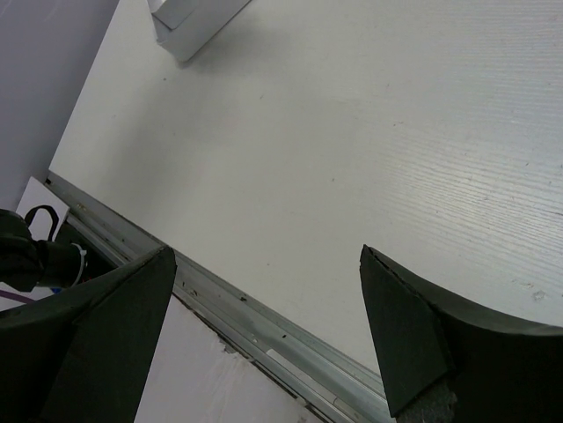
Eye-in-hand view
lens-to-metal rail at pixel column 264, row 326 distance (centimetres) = 33
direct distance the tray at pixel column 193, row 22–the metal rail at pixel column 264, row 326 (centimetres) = 39
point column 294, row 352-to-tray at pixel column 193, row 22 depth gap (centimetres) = 14
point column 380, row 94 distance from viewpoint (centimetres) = 32
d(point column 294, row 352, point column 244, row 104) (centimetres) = 28
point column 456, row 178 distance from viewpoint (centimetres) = 26
